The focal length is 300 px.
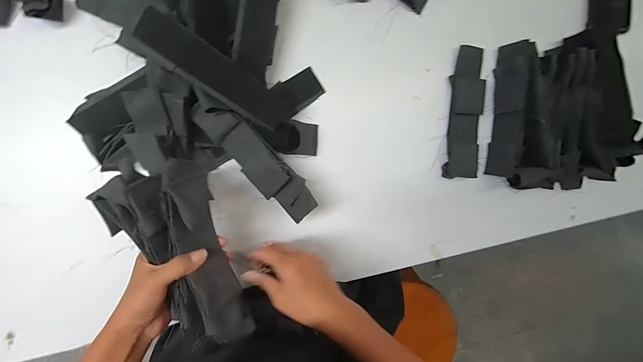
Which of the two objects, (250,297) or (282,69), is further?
(282,69)

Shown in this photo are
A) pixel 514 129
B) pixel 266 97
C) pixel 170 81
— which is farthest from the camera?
pixel 514 129

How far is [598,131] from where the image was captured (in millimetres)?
449

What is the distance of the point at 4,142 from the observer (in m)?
0.41

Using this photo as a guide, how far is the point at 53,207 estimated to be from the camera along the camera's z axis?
0.42 m

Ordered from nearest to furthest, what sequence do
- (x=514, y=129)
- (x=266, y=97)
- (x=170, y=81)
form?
(x=170, y=81), (x=266, y=97), (x=514, y=129)

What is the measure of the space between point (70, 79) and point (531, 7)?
70.2 cm

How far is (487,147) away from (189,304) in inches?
18.88

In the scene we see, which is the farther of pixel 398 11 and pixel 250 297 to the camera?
pixel 398 11

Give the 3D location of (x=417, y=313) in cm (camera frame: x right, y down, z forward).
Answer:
(21.5, 29.8, 67.0)

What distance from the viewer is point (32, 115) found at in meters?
0.41

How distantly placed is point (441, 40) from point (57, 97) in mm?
555

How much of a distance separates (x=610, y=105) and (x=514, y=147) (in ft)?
0.52

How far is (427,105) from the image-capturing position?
0.47 meters

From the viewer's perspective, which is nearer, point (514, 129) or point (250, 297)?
point (250, 297)

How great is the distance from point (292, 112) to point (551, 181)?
0.41 metres

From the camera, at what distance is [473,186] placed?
0.50m

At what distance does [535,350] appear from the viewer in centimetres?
138.9

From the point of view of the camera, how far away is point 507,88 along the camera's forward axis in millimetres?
462

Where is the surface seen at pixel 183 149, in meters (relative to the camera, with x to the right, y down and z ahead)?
(-0.180, -0.041, 0.389)

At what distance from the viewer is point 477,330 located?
4.608 ft

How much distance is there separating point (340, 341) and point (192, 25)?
382 mm

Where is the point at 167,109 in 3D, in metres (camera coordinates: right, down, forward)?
(-0.184, -0.085, 0.357)
